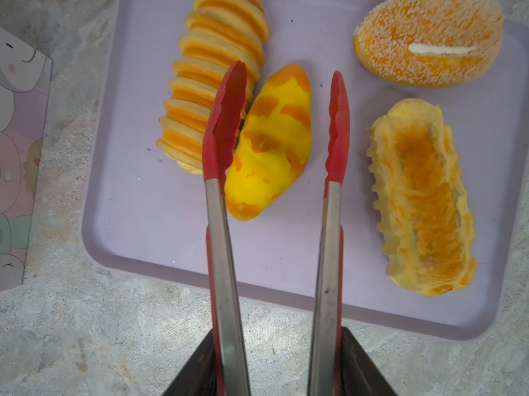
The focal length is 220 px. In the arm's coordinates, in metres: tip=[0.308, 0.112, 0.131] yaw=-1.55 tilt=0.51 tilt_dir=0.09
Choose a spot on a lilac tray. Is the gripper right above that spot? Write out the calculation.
Lilac tray: at (164, 233)
Going straight down, the gripper lands at: (280, 277)
Gap right in the picture ≈ -0.109 m
Gap up in the picture ≈ 0.039 m
Picture right, in the arm's axes = (cos(yaw), sin(yaw)) = (cos(-1.55), sin(-1.55)) = (0.021, -1.000)
Picture up, in the arm's axes = (-sin(yaw), cos(yaw)) = (1.000, 0.021)
Move = gap right × picture right + gap up × picture up = -0.109 × (0.021, -1.000) + 0.039 × (1.000, 0.021) = (0.037, 0.110) m
Target = tip + move = (0.308, 0.112) + (0.037, 0.110) = (0.345, 0.222) m
Distance to move = √(0.037² + 0.110²) = 0.116 m
Lined up (within 0.02 m)? 0.116 ≥ 0.02, so no
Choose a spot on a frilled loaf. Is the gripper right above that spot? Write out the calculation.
Frilled loaf: at (425, 219)
Going straight down, the gripper lands at: (280, 277)
Gap right in the picture ≈ 0.107 m
Gap up in the picture ≈ 0.048 m
Picture right, in the arm's axes = (cos(yaw), sin(yaw)) = (cos(-1.55), sin(-1.55)) = (0.021, -1.000)
Picture up, in the arm's axes = (-sin(yaw), cos(yaw)) = (1.000, 0.021)
Move = gap right × picture right + gap up × picture up = 0.107 × (0.021, -1.000) + 0.048 × (1.000, 0.021) = (0.050, -0.106) m
Target = tip + move = (0.308, 0.112) + (0.050, -0.106) = (0.358, 0.006) m
Distance to move = √(0.050² + (-0.106)²) = 0.117 m
Lined up (within 0.02 m)? 0.117 ≥ 0.02, so no
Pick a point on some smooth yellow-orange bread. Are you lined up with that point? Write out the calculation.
Smooth yellow-orange bread: at (273, 147)
Going straight down, the gripper lands at: (280, 277)
Gap right in the picture ≈ -0.004 m
Gap up in the picture ≈ 0.101 m
Picture right, in the arm's axes = (cos(yaw), sin(yaw)) = (cos(-1.55), sin(-1.55)) = (0.021, -1.000)
Picture up, in the arm's axes = (-sin(yaw), cos(yaw)) = (1.000, 0.021)
Move = gap right × picture right + gap up × picture up = -0.004 × (0.021, -1.000) + 0.101 × (1.000, 0.021) = (0.101, 0.006) m
Target = tip + move = (0.308, 0.112) + (0.101, 0.006) = (0.409, 0.118) m
Distance to move = √(0.101² + 0.006²) = 0.101 m
Lined up (within 0.02 m)? 0.101 ≥ 0.02, so no
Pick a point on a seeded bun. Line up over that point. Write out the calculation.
Seeded bun: at (428, 45)
Going straight down, the gripper lands at: (280, 277)
Gap right in the picture ≈ 0.109 m
Gap up in the picture ≈ 0.167 m
Picture right, in the arm's axes = (cos(yaw), sin(yaw)) = (cos(-1.55), sin(-1.55)) = (0.021, -1.000)
Picture up, in the arm's axes = (-sin(yaw), cos(yaw)) = (1.000, 0.021)
Move = gap right × picture right + gap up × picture up = 0.109 × (0.021, -1.000) + 0.167 × (1.000, 0.021) = (0.169, -0.105) m
Target = tip + move = (0.308, 0.112) + (0.169, -0.105) = (0.477, 0.007) m
Distance to move = √(0.169² + (-0.105)²) = 0.199 m
Lined up to begin with (within 0.02 m)? 0.199 ≥ 0.02, so no
